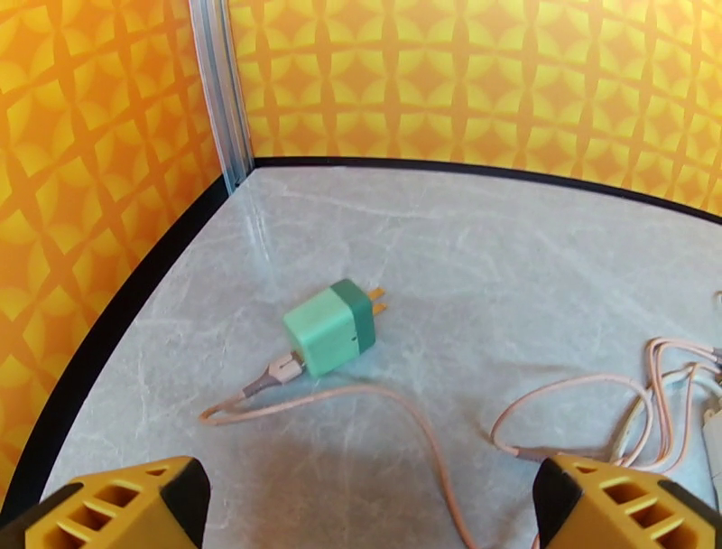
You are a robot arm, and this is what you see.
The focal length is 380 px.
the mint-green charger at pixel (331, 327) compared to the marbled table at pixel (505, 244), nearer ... The mint-green charger
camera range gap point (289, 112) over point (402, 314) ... 16.9 cm
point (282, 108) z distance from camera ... 41.6 cm
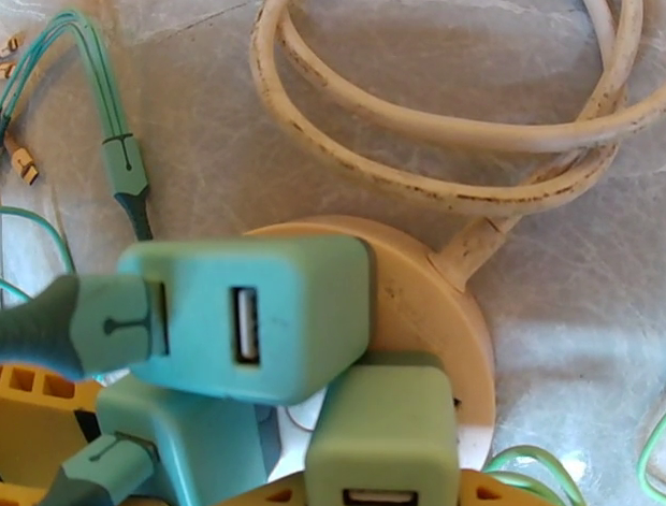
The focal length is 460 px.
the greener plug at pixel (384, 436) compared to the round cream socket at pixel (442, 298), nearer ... The greener plug
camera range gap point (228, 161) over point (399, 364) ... 4.8 cm
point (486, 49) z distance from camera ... 11.8 cm
